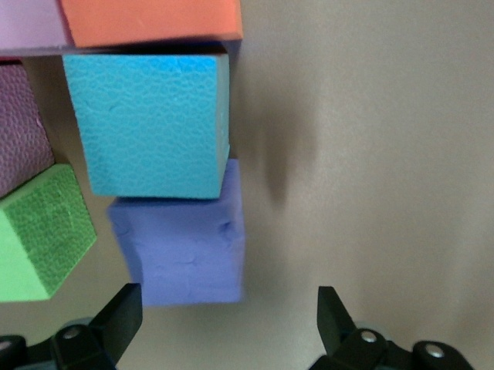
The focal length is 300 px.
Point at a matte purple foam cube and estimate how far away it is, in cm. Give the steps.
Pixel: (181, 250)
Opposite edges: (129, 268), (244, 226)
Apparent size = √((244 − 129)² + (268 − 226)²) = 122 px
Actual size ≈ 6.2 cm
Distance from the camera = focal length × actual size / apparent size = 300 × 6.2 / 122 = 15.2 cm
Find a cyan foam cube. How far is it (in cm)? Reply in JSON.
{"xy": [147, 128], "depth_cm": 12.0}
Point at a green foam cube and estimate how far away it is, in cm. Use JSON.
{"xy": [38, 235], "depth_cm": 16.2}
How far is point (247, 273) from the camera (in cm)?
22.6
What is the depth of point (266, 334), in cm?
25.3
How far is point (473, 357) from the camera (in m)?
0.26
